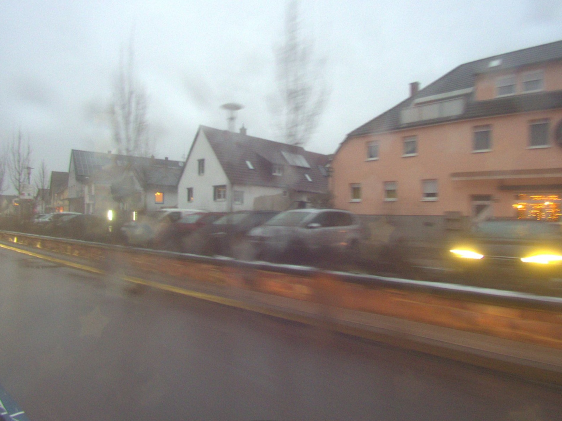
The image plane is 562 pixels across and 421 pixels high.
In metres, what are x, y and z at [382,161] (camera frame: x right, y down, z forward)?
(6.38, -3.03, 22.40)

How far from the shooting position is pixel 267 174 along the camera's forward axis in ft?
107

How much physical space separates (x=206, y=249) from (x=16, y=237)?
49.7 feet

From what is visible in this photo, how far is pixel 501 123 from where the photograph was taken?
732 inches

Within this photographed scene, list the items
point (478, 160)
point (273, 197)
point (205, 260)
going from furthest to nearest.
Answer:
point (273, 197)
point (478, 160)
point (205, 260)

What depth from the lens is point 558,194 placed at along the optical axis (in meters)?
17.5

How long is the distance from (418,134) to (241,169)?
15.2 meters

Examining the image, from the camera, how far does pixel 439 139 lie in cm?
2032

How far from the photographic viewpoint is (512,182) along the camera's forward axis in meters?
18.3

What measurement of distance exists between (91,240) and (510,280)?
1490 centimetres

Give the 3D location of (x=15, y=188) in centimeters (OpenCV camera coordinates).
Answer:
(-1621, -129, 2075)

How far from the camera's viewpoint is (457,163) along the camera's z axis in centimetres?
1970

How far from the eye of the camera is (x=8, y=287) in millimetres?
7894

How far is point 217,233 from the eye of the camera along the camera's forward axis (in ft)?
27.7

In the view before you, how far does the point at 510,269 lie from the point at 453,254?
73 centimetres

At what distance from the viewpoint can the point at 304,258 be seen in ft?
22.9

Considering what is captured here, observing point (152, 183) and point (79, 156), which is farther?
point (79, 156)

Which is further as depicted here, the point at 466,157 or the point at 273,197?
the point at 273,197

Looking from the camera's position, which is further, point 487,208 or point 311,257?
point 487,208

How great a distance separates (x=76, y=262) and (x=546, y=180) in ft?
68.5

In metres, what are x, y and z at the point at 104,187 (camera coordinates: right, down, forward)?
(-27.26, -3.45, 52.81)

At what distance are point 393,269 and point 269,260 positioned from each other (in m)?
2.52

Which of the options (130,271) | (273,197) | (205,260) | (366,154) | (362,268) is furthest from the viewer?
(273,197)
